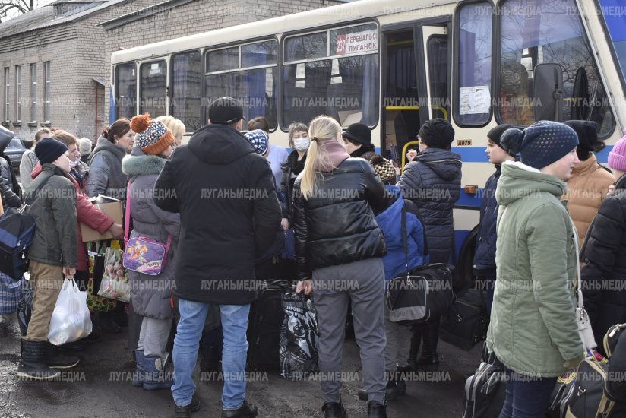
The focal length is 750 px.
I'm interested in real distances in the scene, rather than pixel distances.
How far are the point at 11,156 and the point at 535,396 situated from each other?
78.5 feet

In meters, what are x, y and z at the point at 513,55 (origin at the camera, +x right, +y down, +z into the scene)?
(1.85, -1.42, 6.94)

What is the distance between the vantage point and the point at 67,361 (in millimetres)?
6118

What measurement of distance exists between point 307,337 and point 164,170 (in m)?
1.73

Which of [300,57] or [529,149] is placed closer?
[529,149]

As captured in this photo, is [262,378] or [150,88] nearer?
[262,378]

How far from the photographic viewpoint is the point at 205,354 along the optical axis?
6.16m

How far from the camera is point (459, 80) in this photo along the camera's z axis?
739 centimetres

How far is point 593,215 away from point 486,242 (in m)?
0.77

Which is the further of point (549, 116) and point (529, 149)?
point (549, 116)

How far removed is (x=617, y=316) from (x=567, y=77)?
2768mm

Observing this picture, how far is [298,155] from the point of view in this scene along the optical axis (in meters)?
7.13

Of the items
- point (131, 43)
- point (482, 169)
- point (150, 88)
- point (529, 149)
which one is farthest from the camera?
point (131, 43)

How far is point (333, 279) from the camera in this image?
487 centimetres

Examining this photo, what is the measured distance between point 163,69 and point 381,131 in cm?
550

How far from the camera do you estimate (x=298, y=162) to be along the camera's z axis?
706cm

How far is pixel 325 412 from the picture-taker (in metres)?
5.08

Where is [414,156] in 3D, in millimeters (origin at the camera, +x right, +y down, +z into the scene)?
(841, -434, 6248)

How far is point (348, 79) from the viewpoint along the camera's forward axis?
28.5 ft

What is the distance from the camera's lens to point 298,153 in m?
7.09

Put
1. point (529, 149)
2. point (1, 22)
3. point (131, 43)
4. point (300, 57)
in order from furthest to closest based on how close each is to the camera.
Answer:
point (1, 22)
point (131, 43)
point (300, 57)
point (529, 149)

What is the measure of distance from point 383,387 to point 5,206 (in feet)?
15.1

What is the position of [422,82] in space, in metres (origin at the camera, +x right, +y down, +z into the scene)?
(1.12, -1.30, 7.69)
